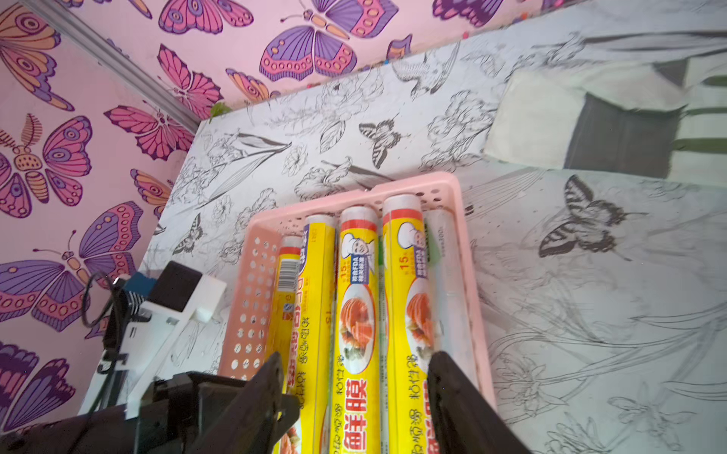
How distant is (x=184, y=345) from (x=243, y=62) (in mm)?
527

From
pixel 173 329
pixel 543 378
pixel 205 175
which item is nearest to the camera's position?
pixel 173 329

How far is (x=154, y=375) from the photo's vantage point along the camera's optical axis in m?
0.158

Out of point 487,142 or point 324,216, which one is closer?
point 324,216

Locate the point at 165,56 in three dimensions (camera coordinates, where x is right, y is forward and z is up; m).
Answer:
(-0.427, 0.568, 0.348)

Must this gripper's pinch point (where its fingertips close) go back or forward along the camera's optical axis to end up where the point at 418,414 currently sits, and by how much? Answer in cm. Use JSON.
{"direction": "forward", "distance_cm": 8.6}

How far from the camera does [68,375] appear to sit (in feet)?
1.632

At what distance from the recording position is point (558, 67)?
323 millimetres

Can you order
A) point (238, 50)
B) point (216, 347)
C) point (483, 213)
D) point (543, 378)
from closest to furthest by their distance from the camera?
point (543, 378)
point (483, 213)
point (216, 347)
point (238, 50)

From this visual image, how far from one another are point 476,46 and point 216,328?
1.873 ft

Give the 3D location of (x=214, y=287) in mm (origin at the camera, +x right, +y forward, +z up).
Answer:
(-111, 199, -47)

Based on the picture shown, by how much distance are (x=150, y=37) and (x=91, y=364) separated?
0.648 meters

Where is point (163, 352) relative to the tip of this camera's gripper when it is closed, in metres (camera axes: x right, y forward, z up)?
(-0.127, 0.071, -0.028)

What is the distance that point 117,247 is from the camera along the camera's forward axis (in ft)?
1.879

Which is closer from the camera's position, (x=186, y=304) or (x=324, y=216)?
(x=186, y=304)

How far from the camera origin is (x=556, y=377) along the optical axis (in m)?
0.218

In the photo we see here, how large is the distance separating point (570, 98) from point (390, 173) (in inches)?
8.89

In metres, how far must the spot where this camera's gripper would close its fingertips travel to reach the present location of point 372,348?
0.134

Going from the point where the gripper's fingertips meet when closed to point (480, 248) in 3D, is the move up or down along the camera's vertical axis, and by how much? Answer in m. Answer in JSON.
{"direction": "up", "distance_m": 0.024}

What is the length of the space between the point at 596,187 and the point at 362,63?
430mm

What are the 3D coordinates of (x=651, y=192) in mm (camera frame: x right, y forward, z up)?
(276, 238, 27)

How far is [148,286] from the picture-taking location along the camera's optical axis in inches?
7.34

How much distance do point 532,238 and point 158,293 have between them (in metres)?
0.336

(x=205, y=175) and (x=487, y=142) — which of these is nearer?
(x=487, y=142)

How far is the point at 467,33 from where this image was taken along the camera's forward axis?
42.4 centimetres

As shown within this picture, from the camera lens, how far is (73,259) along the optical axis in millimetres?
511

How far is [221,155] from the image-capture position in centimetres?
57.8
